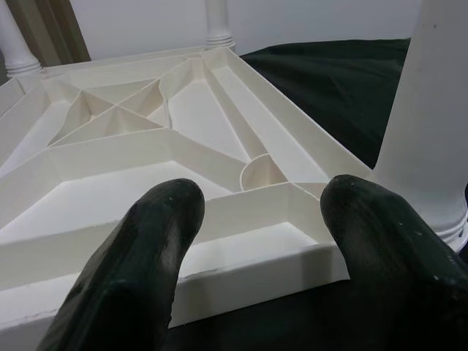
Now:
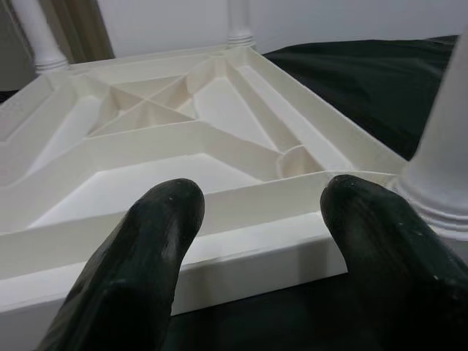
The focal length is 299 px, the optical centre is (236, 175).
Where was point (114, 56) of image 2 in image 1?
[90, 59]
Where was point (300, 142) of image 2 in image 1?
[266, 151]
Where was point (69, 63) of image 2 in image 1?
[41, 66]
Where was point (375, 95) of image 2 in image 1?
[351, 98]
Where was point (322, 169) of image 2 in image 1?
[286, 179]
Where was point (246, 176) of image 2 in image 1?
[214, 185]
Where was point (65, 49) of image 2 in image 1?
[37, 51]
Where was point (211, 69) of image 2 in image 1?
[189, 72]
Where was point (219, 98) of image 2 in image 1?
[195, 102]
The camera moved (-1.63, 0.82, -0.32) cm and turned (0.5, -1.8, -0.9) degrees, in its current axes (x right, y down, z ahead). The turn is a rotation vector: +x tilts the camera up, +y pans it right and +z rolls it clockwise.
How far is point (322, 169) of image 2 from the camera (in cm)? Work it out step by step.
In image 1: (286, 179)
Lens distortion: small
Corrected for the turn = (286, 179) rotated by (-0.5, 1.8, 0.9) degrees = (296, 183)
Shift in x = 296 - 322 = -26 px
Pixels from centre = 296 - 236 = 60 px
Depth = (focal length * move right - pixels from centre * move ahead) / shift = (299 * (-1.63) - 60 * (-0.32)) / (-26) = (-487.37 - (-19.2)) / (-26) = -468.17 / (-26) = 18.0 cm
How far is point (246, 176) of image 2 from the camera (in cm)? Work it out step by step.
In image 1: (214, 185)
Lens distortion: small
Corrected for the turn = (214, 185) rotated by (-0.5, 1.8, 0.9) degrees = (223, 187)
Shift in x = 223 - 246 = -23 px
Pixels from centre = 223 - 236 = -13 px
Depth = (focal length * move right - pixels from centre * move ahead) / shift = (299 * (-1.63) - (-13) * (-0.32)) / (-23) = (-487.37 - 4.16) / (-23) = -491.53 / (-23) = 21.4 cm
